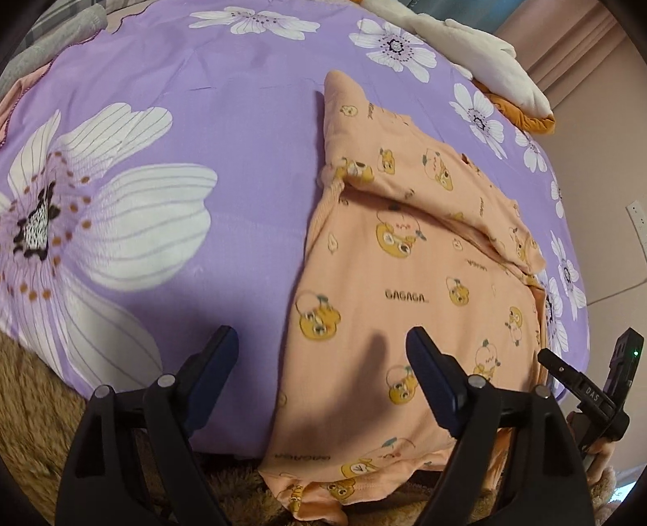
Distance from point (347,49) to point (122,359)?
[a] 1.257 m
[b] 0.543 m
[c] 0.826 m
b

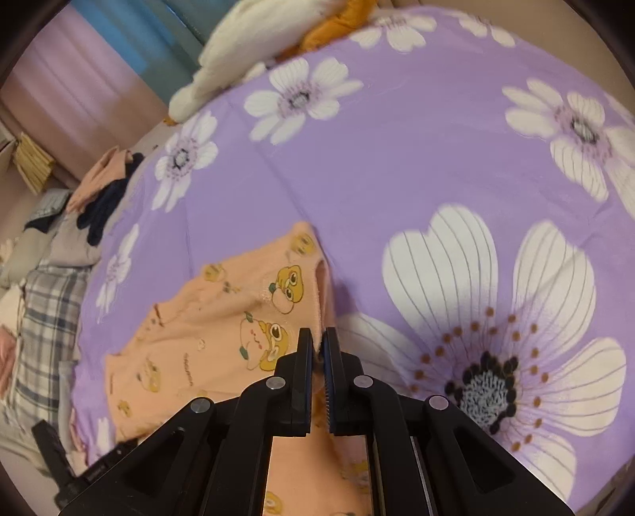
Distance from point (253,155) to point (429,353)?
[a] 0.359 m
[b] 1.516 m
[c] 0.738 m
a

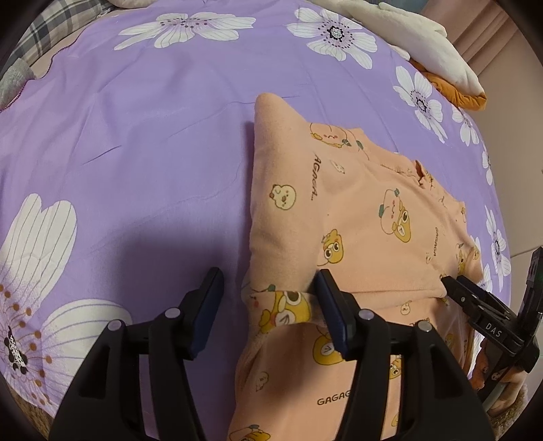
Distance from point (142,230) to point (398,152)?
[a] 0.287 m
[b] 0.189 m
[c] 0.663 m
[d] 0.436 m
a

